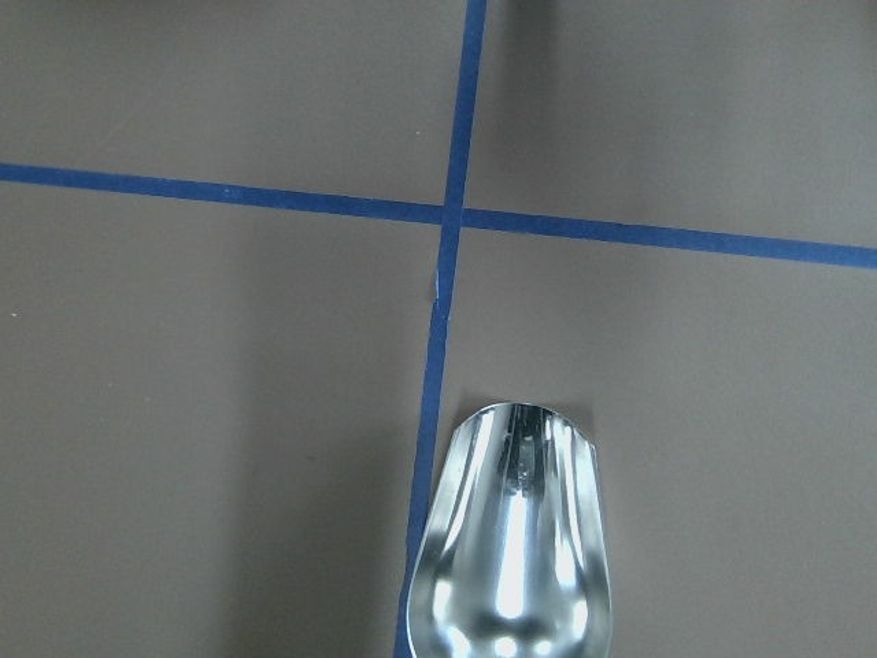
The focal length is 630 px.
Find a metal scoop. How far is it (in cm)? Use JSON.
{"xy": [510, 583], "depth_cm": 31.6}
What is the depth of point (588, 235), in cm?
32.9
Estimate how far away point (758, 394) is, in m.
0.326
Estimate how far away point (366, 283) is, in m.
0.340
